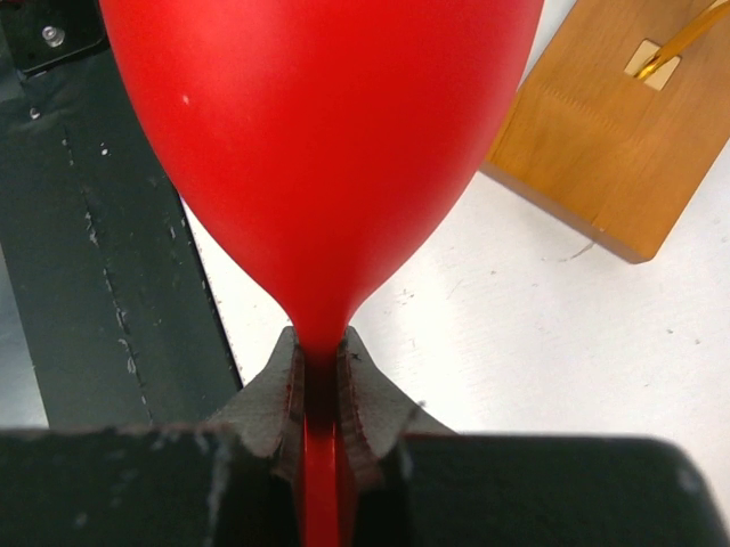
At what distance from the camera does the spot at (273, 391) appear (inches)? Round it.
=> 4 inches
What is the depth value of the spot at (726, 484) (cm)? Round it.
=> 30 centimeters
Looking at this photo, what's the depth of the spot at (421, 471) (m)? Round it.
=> 0.03 meters
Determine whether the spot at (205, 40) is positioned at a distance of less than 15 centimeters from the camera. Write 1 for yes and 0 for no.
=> 1
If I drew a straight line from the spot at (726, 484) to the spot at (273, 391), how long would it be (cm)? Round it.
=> 33 centimeters
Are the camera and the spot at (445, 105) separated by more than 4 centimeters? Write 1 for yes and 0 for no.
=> 1
